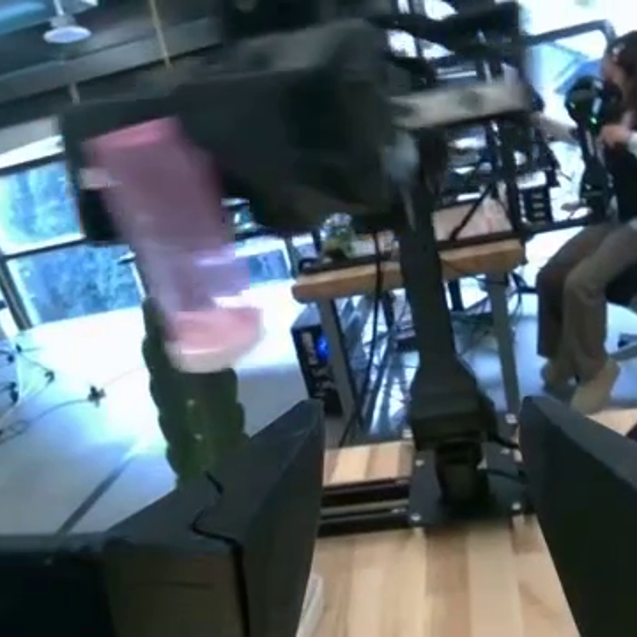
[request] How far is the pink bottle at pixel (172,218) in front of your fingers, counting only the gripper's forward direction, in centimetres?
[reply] 3.5 cm
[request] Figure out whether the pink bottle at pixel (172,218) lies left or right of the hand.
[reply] left
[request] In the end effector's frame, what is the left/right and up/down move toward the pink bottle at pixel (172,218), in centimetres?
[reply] left by 5.5 cm / up by 3.3 cm
